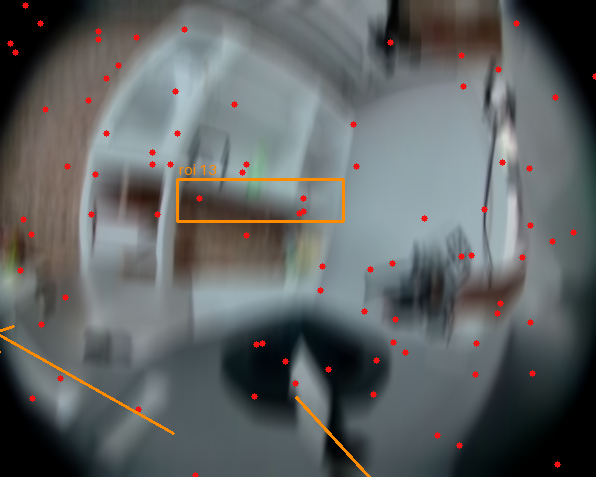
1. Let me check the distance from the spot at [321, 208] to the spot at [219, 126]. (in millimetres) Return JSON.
{"estimate_mm": 628}
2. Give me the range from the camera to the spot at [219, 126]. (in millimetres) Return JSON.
{"estimate_mm": 486}
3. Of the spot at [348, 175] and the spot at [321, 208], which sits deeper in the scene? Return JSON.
{"estimate": "spot at [348, 175]"}
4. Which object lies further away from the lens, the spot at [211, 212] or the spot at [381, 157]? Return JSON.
{"estimate": "spot at [381, 157]"}
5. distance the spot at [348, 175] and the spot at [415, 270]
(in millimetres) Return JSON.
{"estimate_mm": 1033}
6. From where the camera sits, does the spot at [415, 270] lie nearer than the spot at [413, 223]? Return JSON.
{"estimate": true}
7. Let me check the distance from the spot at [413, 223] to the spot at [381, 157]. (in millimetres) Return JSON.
{"estimate_mm": 523}
